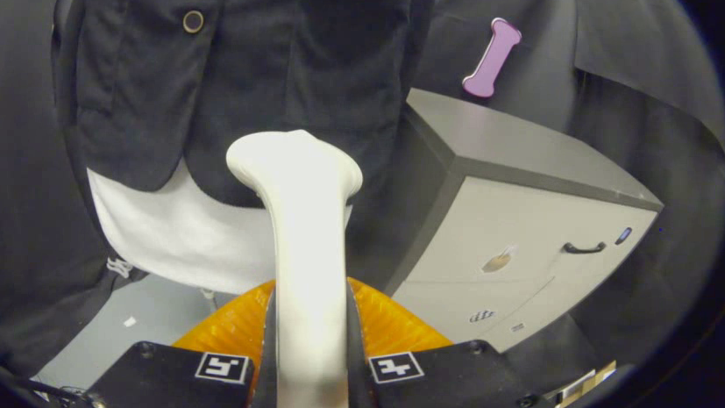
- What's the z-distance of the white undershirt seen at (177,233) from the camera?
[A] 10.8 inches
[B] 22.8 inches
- [A] 10.8 inches
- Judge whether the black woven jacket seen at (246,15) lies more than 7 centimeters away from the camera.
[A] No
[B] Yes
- [B] Yes
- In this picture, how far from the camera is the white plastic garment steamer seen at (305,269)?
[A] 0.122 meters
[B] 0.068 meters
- [A] 0.122 meters
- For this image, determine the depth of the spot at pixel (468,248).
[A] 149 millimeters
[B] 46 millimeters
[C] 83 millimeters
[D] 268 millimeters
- [D] 268 millimeters
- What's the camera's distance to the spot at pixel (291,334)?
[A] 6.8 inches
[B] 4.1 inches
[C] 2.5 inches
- [B] 4.1 inches
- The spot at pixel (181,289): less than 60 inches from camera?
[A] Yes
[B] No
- [A] Yes
